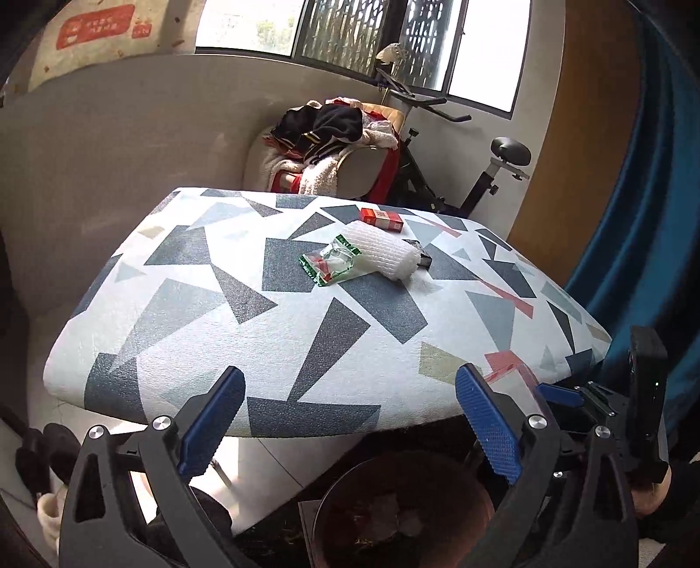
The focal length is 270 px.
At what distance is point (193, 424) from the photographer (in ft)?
0.226

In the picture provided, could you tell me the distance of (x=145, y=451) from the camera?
50mm

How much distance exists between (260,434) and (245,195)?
55.9 cm

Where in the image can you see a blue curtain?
[656,219]

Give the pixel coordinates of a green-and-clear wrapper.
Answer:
(331, 264)

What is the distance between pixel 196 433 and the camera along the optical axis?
0.067 metres

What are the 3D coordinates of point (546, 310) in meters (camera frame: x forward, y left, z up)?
(0.428, -0.392, -0.040)

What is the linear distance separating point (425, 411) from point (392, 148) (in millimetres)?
1100

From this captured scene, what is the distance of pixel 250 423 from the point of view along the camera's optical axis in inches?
7.72

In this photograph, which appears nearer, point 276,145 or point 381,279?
point 381,279

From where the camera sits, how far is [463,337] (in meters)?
0.327

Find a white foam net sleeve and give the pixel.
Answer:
(382,250)

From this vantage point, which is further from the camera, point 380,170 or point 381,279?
point 380,170

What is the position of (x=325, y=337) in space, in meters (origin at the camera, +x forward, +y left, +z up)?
(0.287, 0.024, -0.051)

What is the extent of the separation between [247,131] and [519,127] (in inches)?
55.41

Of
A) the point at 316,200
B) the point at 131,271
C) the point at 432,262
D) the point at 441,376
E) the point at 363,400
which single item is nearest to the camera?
the point at 363,400

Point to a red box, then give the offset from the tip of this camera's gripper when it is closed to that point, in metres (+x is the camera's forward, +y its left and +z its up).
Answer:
[382,219], offset (0.423, -0.072, 0.186)

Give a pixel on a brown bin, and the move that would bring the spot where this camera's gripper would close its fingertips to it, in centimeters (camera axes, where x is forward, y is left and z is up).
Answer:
[403, 511], offset (24.9, -10.6, -39.0)

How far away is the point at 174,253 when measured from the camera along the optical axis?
0.352 m

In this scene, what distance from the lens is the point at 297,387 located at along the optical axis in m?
0.231

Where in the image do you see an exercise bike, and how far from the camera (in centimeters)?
[478,192], 111.1 centimeters

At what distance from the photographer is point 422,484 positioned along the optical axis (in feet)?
1.174

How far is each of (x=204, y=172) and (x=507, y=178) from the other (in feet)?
5.007
